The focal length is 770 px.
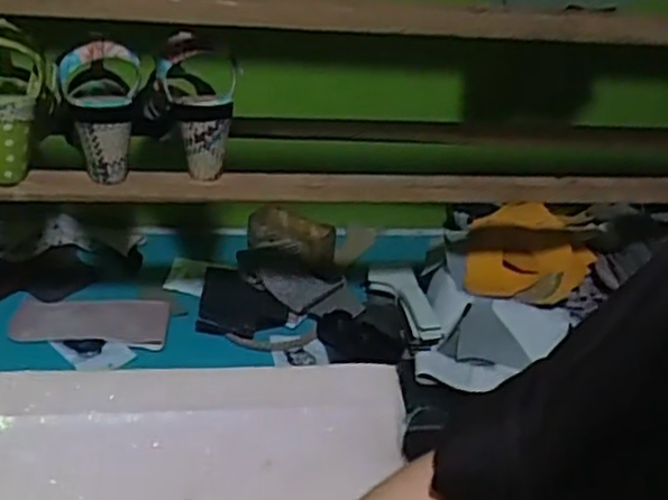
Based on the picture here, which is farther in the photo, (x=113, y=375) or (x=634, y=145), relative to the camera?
(x=634, y=145)

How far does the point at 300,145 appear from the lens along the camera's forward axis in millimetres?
961

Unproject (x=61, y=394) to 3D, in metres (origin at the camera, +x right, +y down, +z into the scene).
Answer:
(-0.238, 0.126, 0.667)

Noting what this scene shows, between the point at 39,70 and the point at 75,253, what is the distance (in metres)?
0.389

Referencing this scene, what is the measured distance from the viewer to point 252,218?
3.702 feet

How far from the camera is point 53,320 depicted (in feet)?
3.091

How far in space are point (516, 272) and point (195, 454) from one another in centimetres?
52.3

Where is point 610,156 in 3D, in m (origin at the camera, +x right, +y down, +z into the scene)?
(0.373, -0.127, 1.064)

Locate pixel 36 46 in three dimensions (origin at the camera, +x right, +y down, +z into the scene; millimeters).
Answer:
(-277, -190, 709)

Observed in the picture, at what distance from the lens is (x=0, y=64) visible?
791 mm

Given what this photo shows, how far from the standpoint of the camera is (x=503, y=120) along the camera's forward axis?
43.89 inches

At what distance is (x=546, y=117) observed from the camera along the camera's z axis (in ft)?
3.602

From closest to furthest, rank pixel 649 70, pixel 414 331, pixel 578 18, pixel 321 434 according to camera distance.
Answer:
pixel 321 434 → pixel 578 18 → pixel 414 331 → pixel 649 70

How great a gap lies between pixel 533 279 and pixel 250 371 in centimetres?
43.9

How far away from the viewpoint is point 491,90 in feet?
3.630

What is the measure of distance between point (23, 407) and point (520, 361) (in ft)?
1.931

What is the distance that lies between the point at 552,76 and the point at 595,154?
14.8 centimetres

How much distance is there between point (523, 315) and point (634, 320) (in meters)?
0.718

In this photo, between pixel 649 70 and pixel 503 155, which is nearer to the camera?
pixel 503 155

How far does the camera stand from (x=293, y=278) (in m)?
1.045

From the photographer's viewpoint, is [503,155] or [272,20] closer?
[272,20]

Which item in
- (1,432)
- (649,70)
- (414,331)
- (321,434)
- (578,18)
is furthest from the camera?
(649,70)

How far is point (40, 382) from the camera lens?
67.4 centimetres
